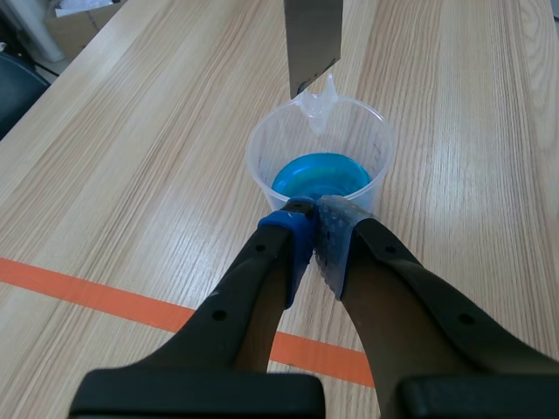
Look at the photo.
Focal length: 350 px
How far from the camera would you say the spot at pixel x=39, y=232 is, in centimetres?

32.4 cm

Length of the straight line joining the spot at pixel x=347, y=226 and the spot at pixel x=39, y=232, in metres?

0.335 m

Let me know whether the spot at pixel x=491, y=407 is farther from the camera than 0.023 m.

Yes

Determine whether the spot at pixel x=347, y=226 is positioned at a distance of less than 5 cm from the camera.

No

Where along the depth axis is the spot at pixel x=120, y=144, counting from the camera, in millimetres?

376 mm

